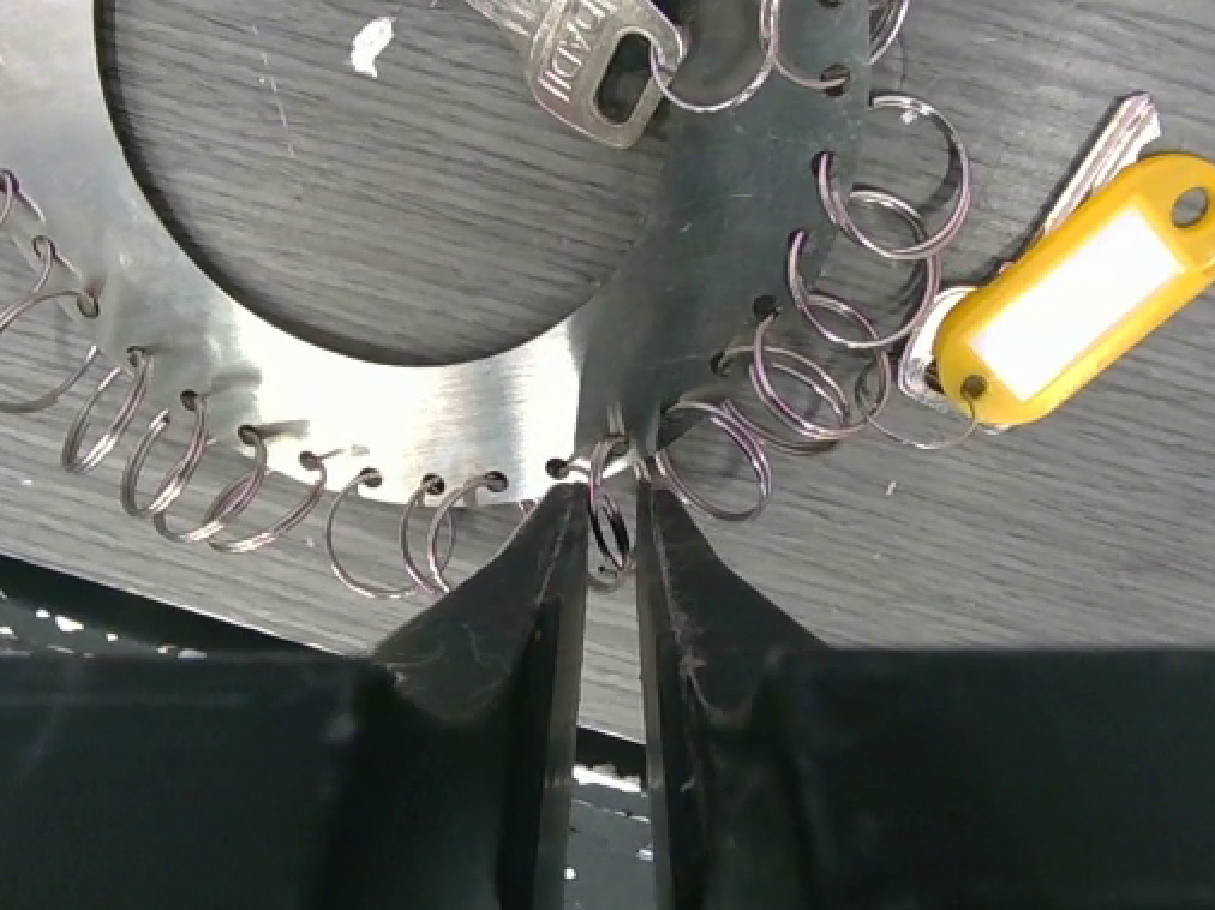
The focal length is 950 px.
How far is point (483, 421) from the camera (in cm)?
15.9
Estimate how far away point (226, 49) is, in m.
0.141
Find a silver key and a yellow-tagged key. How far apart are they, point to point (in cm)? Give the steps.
Silver key: pixel (570, 22), depth ≈ 12.8 cm
Yellow-tagged key: pixel (1160, 229), depth ≈ 13.2 cm
Difference in the image plane ≈ 8.8 cm
Depth difference = 13.2 - 12.8 = 0.4 cm
Straight-line distance = √(difference in the image plane² + depth difference²) = √(8.8² + 0.4²) = 8.8 cm
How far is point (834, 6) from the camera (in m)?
0.125
